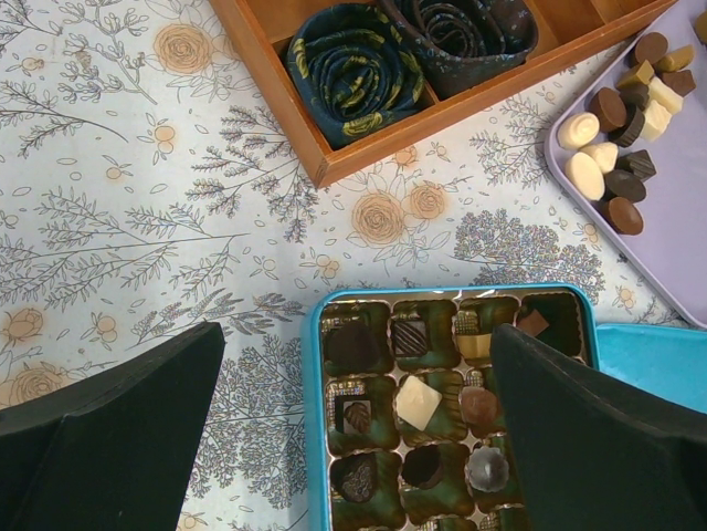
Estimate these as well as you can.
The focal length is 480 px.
Would cropping away the right half of this picture keep the blue lid located at (x=704, y=370) in view?
no
If the blue lid located at (x=704, y=370) were slid sideways to the nearer side edge of the photo, which edge would it reach, left or right?
right
